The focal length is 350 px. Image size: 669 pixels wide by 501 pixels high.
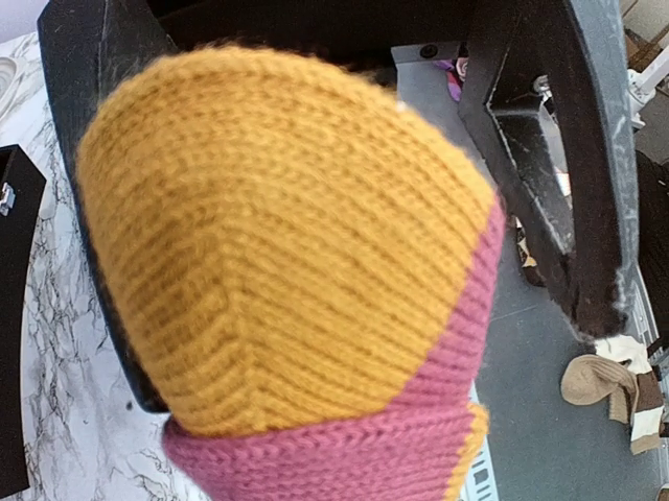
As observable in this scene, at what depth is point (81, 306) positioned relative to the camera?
0.289 metres

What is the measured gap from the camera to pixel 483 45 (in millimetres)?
70

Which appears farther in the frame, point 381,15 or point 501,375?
point 501,375

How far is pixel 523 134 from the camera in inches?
3.01

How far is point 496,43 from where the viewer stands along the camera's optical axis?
0.063 meters

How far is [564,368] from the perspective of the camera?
1.274 ft

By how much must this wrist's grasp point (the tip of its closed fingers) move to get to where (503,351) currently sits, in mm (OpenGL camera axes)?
(190, -57, -284)

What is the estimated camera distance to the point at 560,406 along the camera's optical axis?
14.53 inches

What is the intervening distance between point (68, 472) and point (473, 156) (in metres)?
0.630

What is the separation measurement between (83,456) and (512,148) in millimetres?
398

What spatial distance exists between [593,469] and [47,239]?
754 mm

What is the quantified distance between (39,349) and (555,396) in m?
0.600

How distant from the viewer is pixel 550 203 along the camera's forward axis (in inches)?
2.52

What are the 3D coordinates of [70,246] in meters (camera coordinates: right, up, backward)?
(-0.293, 0.012, -0.305)

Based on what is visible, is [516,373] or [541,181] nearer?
[541,181]

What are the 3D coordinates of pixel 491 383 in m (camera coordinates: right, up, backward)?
(0.171, -0.143, -0.360)

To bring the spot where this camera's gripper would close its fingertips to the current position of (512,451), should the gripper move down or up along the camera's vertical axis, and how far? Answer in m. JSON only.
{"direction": "down", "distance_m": 0.173}

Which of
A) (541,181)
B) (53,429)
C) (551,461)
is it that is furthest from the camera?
(551,461)

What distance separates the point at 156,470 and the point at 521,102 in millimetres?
369

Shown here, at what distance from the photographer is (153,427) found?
270 millimetres

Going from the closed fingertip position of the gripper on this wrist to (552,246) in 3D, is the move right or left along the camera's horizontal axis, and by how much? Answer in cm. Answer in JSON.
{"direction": "right", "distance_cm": 3.9}

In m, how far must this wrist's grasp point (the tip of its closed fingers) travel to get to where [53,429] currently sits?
0.341

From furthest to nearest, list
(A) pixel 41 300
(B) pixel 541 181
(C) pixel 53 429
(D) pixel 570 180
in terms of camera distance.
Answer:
(A) pixel 41 300
(C) pixel 53 429
(B) pixel 541 181
(D) pixel 570 180

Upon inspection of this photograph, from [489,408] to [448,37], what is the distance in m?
0.376

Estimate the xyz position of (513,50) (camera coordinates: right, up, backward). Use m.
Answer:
(0.036, 0.044, -0.059)

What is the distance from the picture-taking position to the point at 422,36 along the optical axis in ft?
0.288

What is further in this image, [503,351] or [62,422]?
[503,351]
